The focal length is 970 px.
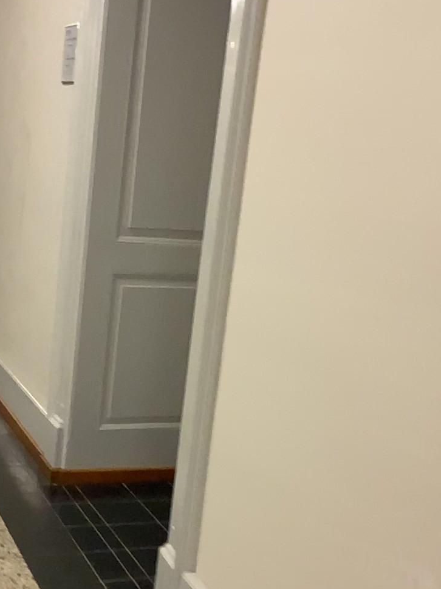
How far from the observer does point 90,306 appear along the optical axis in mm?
3526

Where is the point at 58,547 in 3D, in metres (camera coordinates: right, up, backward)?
(-0.53, -0.83, -3.11)

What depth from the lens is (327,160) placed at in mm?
2121

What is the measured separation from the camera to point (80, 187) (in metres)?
3.49

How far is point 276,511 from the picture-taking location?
2240 millimetres

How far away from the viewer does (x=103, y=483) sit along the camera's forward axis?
12.2 feet

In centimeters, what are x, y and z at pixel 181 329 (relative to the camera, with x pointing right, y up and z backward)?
(-16, -14, -384)

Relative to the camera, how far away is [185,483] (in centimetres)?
263

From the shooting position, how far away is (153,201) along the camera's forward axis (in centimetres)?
363

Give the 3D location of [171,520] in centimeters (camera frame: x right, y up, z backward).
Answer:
(-14, -64, -271)

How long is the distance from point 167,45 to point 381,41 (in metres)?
1.71

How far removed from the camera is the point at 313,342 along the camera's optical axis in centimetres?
214

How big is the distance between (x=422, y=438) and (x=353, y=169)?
1.89 feet

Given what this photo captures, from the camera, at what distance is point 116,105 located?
3490mm
